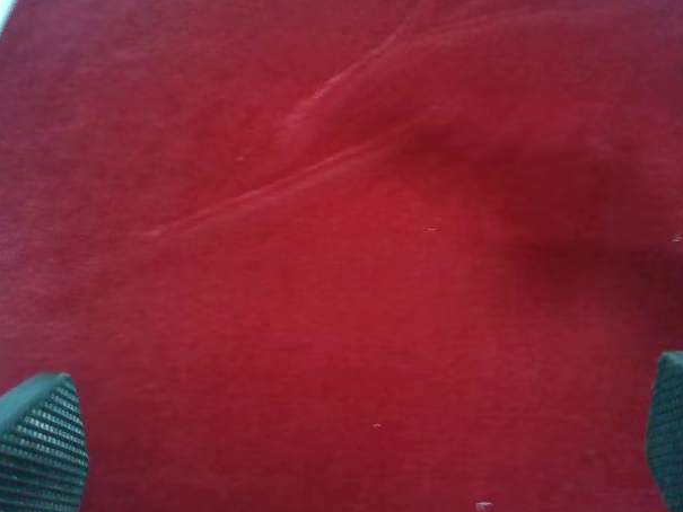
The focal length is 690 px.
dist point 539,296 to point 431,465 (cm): 12
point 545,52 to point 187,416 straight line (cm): 38
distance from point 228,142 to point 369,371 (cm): 19
